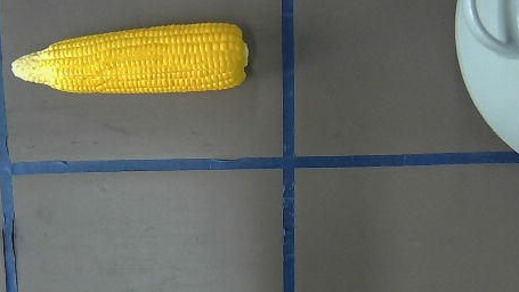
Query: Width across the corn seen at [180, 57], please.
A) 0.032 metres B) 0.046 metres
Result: B)
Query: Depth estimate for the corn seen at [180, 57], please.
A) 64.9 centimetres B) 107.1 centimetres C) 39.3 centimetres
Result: C)
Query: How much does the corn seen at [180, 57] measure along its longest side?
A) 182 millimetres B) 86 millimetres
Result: A)
